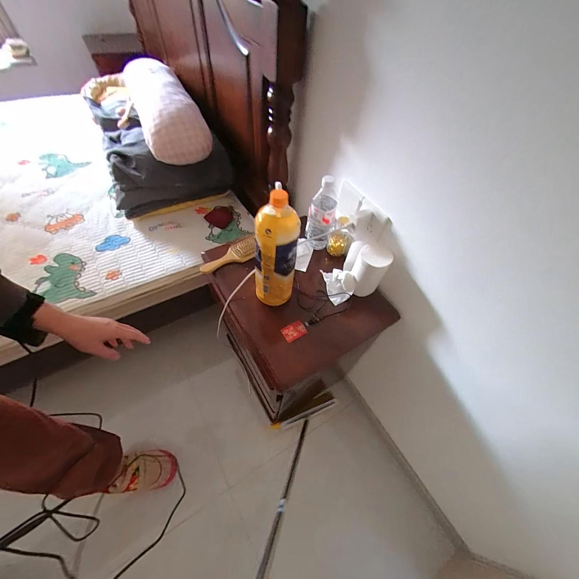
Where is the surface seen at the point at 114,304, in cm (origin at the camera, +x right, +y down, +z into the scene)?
(-57.8, 4.9, 85.0)

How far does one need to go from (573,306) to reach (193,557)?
1.397 meters

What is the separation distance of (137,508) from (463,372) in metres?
1.327

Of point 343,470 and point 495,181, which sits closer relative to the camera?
point 495,181

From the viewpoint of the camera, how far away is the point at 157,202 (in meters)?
1.080

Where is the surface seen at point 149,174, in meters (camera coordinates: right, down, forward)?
(-0.540, -0.445, 0.994)

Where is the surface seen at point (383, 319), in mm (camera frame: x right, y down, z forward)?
(245, 79, 671)

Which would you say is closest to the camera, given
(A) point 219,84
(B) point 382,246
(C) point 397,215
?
(B) point 382,246

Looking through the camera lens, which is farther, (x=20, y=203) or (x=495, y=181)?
(x=20, y=203)

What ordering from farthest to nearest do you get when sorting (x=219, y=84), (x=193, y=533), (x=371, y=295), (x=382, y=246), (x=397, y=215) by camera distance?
1. (x=219, y=84)
2. (x=193, y=533)
3. (x=397, y=215)
4. (x=371, y=295)
5. (x=382, y=246)

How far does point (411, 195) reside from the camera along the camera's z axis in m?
0.746

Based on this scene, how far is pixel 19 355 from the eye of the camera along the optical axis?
77.9cm

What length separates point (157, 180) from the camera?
3.290ft

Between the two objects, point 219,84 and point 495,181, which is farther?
point 219,84

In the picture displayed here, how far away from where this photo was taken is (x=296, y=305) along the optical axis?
2.248ft

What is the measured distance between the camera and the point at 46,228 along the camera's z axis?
3.241 feet

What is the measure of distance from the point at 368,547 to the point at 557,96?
1.396 m

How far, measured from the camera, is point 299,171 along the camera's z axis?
905 mm

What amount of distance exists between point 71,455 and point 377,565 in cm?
104.9

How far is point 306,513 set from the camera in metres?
1.032

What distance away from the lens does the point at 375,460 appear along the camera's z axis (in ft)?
3.490

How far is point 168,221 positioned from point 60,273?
400mm

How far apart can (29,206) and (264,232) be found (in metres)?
1.211
